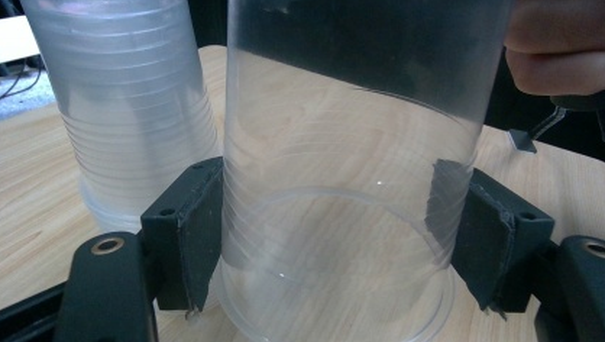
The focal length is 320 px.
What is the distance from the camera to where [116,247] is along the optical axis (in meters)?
0.07

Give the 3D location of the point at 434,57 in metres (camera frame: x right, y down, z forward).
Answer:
(0.025, -0.022, 0.060)

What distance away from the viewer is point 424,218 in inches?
3.08

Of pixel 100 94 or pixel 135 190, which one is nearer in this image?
pixel 100 94

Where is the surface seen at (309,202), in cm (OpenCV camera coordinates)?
(0.2, 0.7, 7.5)

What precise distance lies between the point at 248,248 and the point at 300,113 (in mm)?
39

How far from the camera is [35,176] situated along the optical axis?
11.07 inches

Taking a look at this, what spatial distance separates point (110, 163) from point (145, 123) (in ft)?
0.07

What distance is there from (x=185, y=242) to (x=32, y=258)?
22.5 cm

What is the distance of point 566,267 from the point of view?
6.1 cm

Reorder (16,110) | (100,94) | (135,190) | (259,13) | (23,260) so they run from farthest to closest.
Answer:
(16,110) > (23,260) > (135,190) > (100,94) > (259,13)

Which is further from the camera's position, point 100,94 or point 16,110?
point 16,110

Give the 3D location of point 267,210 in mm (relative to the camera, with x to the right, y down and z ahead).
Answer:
(-9, 10, 79)

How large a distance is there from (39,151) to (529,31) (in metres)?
0.40

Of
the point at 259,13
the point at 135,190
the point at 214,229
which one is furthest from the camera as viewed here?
the point at 135,190

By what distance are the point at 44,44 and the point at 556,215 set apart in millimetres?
373

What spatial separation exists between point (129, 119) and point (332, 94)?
8.6 cm

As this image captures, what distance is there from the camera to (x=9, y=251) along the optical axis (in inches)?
8.68

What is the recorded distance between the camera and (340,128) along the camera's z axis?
0.07 metres

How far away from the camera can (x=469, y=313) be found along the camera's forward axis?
8.13 inches

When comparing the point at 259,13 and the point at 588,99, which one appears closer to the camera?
the point at 259,13

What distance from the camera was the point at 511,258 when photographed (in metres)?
0.07

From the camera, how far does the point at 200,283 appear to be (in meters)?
0.08
